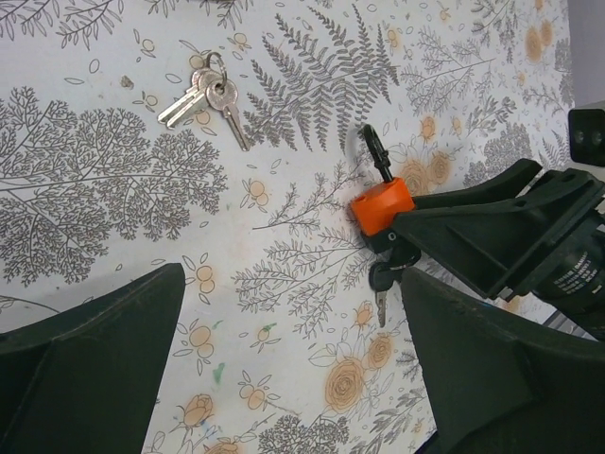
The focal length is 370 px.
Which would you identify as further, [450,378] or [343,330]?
[343,330]

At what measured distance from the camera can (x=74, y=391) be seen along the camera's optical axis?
0.255ft

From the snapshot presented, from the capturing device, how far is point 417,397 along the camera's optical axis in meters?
0.33

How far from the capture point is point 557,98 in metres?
0.48

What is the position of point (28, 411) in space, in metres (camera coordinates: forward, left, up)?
(0.065, 0.047, -0.032)

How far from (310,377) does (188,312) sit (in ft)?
0.35

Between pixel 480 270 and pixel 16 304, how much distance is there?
0.882 feet

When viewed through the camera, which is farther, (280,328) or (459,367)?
(280,328)

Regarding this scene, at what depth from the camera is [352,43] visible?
27.3cm

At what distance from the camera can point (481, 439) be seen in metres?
0.09

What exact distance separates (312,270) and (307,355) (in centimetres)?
6.0

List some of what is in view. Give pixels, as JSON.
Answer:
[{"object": "ring", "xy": [223, 69]}]

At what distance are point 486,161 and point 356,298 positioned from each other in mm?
221

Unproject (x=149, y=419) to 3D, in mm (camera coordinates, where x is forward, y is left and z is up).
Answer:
(119, 47, -61)

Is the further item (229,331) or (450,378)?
(229,331)

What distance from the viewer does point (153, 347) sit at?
0.393 feet

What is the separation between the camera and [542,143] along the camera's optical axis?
1.506 ft

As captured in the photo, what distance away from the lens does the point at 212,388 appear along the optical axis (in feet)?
0.72
